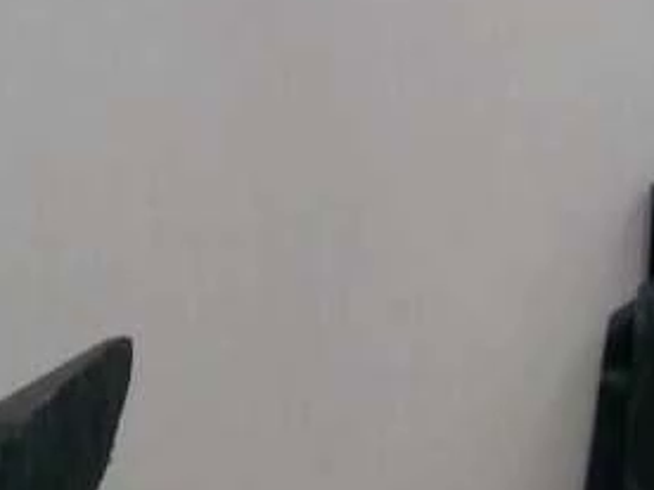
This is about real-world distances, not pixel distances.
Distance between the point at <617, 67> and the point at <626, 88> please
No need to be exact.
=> about 1 centimetre
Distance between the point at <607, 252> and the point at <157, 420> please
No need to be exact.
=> about 27 centimetres
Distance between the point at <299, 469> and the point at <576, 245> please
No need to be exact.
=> about 18 centimetres
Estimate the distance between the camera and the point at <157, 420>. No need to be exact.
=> about 45 centimetres
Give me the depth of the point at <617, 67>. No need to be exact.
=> about 41 centimetres
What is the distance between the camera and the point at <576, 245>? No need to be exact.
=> about 42 centimetres
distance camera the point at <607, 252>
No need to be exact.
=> about 42 centimetres
